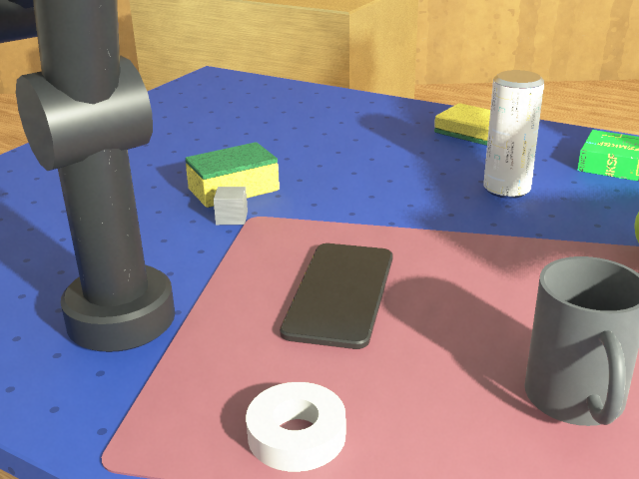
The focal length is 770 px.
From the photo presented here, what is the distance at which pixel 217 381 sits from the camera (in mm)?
597

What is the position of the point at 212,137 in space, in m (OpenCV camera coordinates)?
(-0.146, -0.139, 1.049)

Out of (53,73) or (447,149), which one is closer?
(53,73)

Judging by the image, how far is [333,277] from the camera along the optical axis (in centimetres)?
71.0

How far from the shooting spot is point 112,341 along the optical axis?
2.054ft

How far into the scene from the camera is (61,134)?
1.763 feet

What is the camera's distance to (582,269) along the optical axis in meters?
0.565

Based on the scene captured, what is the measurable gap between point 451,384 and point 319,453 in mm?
131

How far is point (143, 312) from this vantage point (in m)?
0.627

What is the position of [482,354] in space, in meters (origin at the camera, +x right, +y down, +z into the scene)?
(0.131, 0.093, 0.620)

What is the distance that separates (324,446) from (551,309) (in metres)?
0.178

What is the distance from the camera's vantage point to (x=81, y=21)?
506 mm

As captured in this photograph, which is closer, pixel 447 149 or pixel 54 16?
pixel 54 16

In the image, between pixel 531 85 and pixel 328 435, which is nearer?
pixel 328 435

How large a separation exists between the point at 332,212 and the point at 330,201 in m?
0.027

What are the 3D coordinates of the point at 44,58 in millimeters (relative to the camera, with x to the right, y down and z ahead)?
(-189, -124, 530)

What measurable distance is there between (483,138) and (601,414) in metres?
0.556

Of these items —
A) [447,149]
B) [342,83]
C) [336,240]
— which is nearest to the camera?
[336,240]

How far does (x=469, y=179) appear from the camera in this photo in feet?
3.003

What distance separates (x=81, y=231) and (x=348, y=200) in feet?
1.152

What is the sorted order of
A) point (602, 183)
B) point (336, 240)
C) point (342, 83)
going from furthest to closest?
point (342, 83) → point (602, 183) → point (336, 240)

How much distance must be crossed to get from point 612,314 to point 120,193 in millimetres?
366

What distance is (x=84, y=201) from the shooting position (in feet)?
1.921
